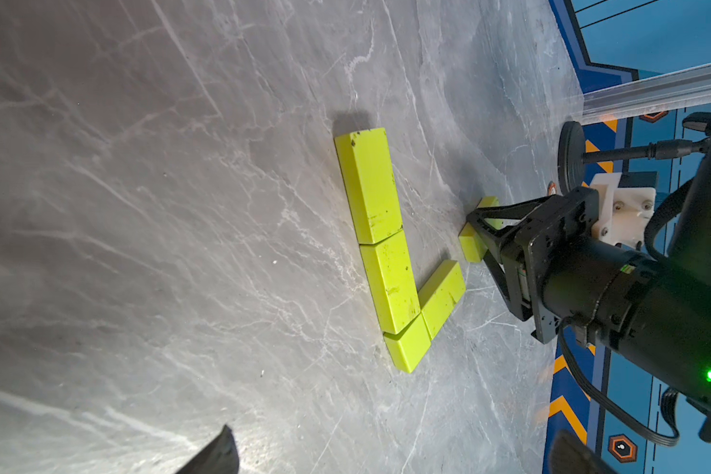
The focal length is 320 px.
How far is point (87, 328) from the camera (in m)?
0.111
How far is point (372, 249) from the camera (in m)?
0.198
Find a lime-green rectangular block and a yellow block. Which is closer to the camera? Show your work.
Lime-green rectangular block: pixel (443, 289), depth ≈ 25.9 cm
Yellow block: pixel (364, 155), depth ≈ 18.3 cm
Comparison: 18.3 < 25.9
Closer to the camera: yellow block
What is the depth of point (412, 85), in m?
0.231
